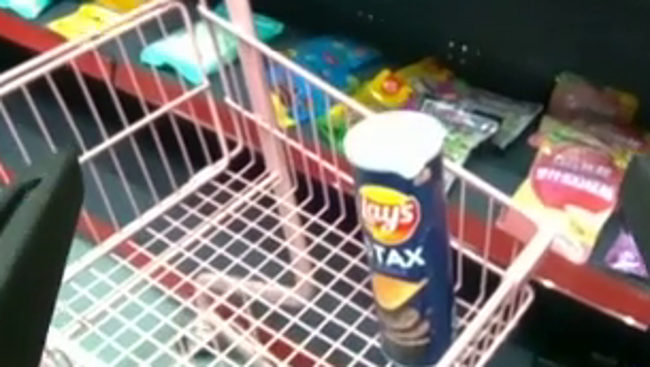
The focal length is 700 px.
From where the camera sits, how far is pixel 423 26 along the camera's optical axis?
1.07 metres

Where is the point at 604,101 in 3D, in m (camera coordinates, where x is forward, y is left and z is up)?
(0.970, -0.384, 0.111)

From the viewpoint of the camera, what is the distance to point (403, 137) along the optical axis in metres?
0.47

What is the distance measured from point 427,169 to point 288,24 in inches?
29.91

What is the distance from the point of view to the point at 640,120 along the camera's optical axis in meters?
0.97

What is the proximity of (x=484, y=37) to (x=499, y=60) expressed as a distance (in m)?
0.04

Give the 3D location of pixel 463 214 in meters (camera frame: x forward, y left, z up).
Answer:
(0.830, -0.165, -0.038)

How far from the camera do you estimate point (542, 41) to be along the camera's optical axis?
0.98m

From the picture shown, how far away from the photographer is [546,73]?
1.00 m

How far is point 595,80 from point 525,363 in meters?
0.45

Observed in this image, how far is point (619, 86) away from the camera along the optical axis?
95.9 cm

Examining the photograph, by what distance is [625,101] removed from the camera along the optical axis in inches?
37.68

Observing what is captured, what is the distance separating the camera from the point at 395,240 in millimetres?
483

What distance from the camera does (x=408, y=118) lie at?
49.0 centimetres

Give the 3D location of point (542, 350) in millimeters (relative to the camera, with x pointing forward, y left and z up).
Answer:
(1099, -344, -266)

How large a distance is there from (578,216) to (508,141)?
156 millimetres

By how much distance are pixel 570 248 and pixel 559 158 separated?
12.9cm
